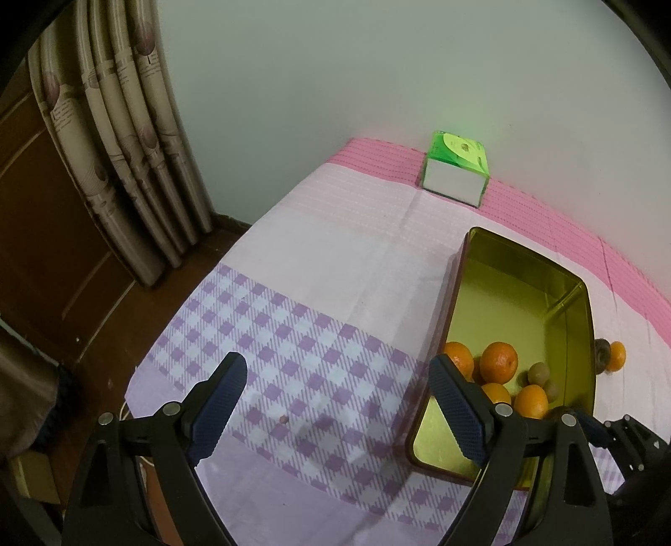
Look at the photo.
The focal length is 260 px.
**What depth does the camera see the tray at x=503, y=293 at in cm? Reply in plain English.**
Looks like 24.6 centimetres.

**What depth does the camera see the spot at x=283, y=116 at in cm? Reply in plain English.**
Looks like 50.5 centimetres.

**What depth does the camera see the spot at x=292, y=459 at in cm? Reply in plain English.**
Looks like 16.4 centimetres.

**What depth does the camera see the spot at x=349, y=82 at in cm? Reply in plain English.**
Looks like 38.0 centimetres.

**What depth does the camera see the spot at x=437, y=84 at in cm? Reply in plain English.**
Looks like 31.3 centimetres.

